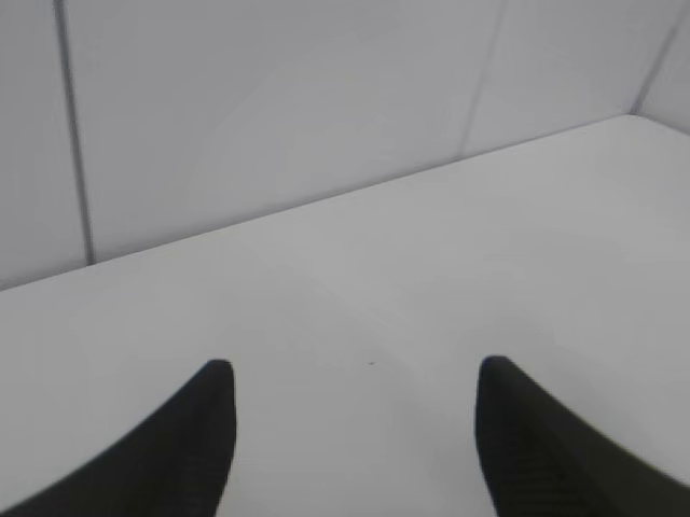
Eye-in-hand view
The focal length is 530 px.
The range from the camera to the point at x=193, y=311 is 13.9 in.
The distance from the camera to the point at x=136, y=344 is 12.9 in.
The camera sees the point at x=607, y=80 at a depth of 27.2 in.
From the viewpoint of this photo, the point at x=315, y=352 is 13.3 in away.
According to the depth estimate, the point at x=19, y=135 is 12.8 in from the camera.
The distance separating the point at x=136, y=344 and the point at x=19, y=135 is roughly 5.7 in.
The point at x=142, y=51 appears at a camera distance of 13.4 in.
